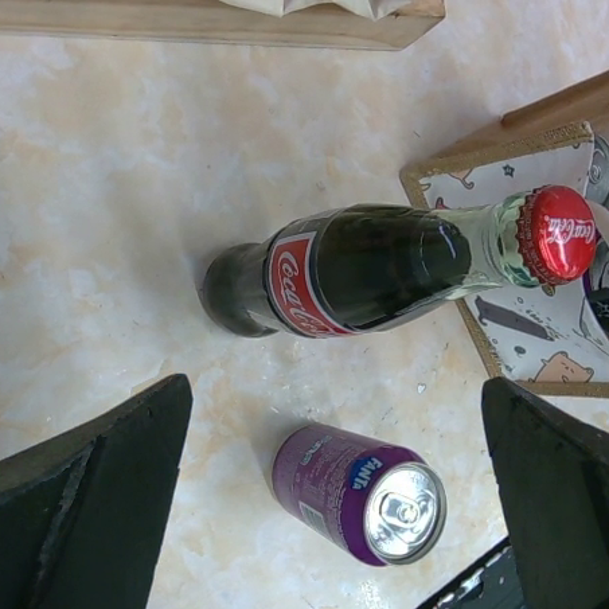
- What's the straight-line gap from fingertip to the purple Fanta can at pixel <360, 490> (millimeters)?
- 137 millimeters
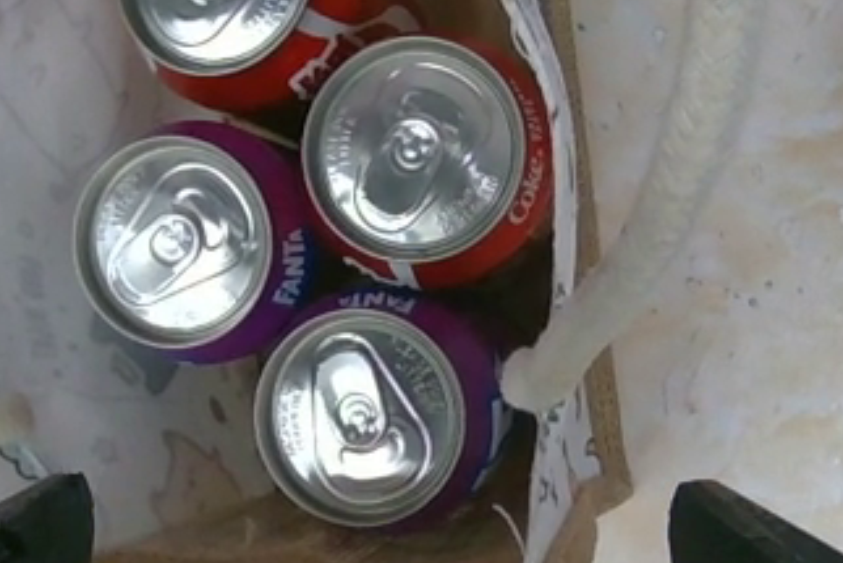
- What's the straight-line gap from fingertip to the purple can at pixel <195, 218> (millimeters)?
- 134 millimeters
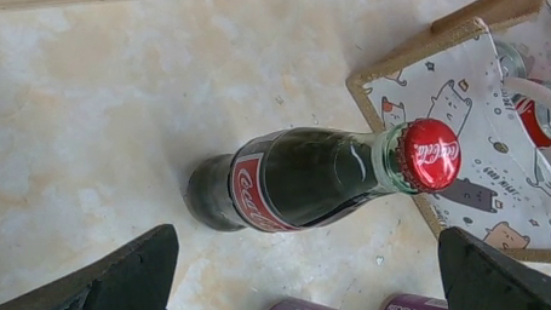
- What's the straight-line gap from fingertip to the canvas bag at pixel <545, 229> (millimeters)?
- 308 millimeters
